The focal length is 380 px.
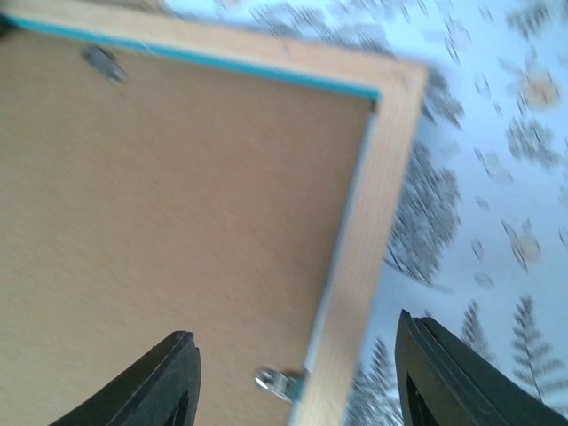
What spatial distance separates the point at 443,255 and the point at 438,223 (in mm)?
13

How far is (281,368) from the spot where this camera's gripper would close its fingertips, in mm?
60

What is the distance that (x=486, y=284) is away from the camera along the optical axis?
146 mm

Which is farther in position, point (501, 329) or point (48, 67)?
point (48, 67)

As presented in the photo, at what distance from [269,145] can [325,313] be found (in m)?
0.075

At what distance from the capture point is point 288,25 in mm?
177

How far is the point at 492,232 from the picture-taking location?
149mm

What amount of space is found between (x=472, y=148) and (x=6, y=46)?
230 mm

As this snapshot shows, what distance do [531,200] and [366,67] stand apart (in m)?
0.086

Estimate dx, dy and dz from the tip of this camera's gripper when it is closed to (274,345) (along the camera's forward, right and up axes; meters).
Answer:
(0.055, -0.006, -0.018)

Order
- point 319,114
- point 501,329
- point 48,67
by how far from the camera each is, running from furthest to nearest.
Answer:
point 48,67
point 319,114
point 501,329

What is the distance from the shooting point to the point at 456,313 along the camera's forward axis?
146 mm

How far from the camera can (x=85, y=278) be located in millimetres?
166

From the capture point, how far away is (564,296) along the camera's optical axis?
0.465 feet

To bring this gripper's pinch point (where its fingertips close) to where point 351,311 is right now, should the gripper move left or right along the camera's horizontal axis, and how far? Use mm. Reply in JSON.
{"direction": "right", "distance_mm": 24}

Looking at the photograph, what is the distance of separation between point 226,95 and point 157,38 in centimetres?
4.4

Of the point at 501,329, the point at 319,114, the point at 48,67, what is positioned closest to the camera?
the point at 501,329

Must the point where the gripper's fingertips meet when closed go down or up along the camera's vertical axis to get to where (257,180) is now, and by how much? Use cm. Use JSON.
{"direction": "up", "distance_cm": 4.9}

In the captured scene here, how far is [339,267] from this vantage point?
0.151 m

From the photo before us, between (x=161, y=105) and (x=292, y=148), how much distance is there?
0.215 feet

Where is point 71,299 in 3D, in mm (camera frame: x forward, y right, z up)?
(165, -93, -38)

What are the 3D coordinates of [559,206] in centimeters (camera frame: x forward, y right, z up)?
(14.8, 10.8, 0.3)

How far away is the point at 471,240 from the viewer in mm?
150

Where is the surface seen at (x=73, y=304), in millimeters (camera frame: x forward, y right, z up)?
(165, -92, -40)

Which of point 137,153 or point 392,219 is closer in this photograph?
point 392,219

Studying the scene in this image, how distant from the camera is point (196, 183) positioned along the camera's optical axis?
168 millimetres
